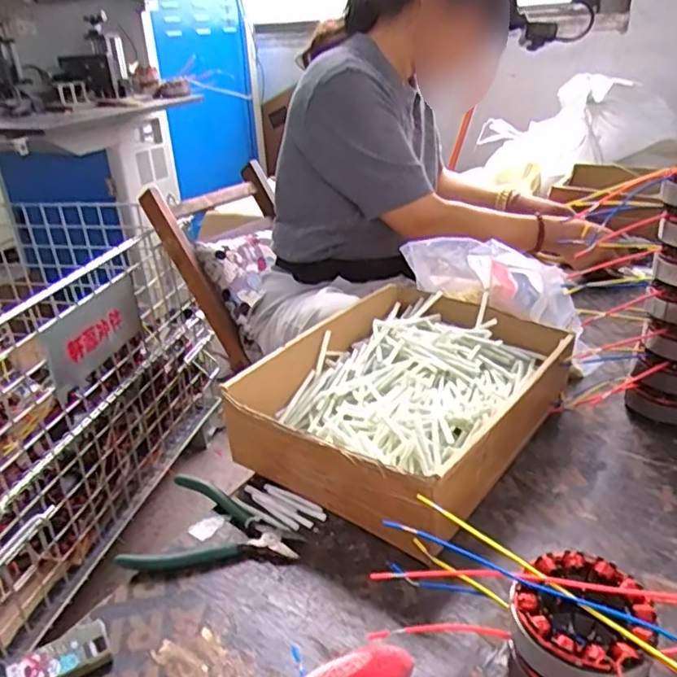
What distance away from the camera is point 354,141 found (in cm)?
93.7

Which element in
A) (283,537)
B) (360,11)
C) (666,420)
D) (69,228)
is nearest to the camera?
(283,537)

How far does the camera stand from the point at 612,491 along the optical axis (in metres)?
0.58

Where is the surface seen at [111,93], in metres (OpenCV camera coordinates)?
(-0.611, -0.657, 1.668)

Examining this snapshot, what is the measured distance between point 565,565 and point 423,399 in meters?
0.24

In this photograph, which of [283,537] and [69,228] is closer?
[283,537]

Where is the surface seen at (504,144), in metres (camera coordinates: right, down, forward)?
(0.417, -0.486, 1.555)

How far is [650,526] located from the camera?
54.5cm

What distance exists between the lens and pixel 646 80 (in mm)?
1760

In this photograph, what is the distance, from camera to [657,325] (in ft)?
2.10

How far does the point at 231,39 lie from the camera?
2.08m

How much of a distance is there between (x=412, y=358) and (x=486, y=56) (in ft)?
2.27

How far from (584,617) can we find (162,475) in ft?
3.52

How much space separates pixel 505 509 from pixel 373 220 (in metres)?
0.57

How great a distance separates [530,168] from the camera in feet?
4.53

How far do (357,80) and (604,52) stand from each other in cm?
117.7

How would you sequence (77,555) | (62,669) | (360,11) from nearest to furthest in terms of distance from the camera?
(62,669) → (360,11) → (77,555)

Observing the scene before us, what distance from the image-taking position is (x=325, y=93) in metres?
0.93

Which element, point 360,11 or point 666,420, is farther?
point 360,11

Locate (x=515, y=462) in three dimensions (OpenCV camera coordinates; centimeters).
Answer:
(17.8, 12.5, 62.6)

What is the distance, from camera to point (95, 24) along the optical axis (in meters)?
1.58

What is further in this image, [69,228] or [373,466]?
[69,228]

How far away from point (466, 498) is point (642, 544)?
152 mm
